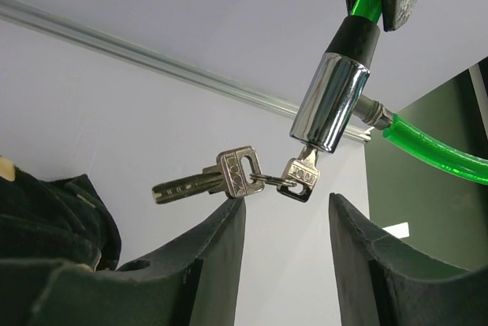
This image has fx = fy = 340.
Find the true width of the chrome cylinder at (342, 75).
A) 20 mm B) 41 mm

A) 20 mm

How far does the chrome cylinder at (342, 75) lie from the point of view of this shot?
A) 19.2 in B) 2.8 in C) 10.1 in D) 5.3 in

D) 5.3 in

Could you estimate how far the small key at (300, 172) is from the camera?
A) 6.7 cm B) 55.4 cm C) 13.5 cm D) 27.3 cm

C) 13.5 cm

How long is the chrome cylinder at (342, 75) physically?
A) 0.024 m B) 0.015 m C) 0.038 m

C) 0.038 m

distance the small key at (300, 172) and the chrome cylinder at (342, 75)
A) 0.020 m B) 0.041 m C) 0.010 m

B) 0.041 m

